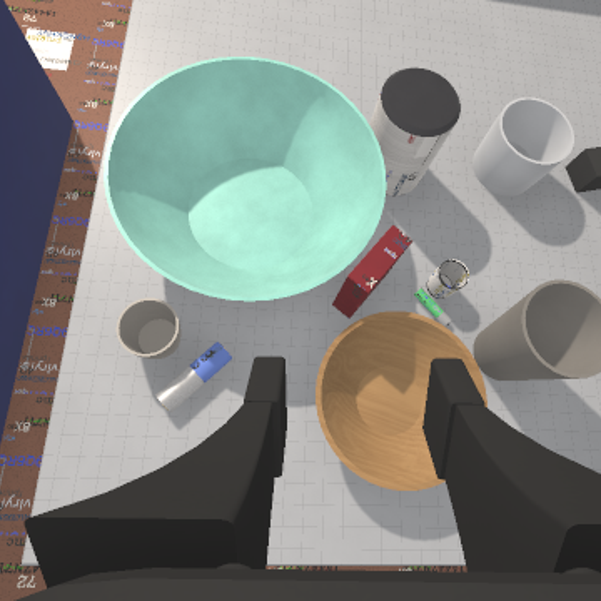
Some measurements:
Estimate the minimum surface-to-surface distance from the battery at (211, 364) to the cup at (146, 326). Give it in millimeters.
~19 millimetres

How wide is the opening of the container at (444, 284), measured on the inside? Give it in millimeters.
~28 millimetres

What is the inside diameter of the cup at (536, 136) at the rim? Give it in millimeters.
~75 millimetres

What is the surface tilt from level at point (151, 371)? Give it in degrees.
~0 deg

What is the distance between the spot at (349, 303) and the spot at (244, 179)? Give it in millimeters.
~179 millimetres

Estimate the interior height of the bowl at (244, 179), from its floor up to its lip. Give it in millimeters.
~79 millimetres

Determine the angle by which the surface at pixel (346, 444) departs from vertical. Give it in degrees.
~41 deg

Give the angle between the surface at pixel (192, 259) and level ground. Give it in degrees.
~51 deg

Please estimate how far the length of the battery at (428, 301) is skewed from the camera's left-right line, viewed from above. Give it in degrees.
~49 deg

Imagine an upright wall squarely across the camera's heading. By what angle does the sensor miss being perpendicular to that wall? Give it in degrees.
~18 deg

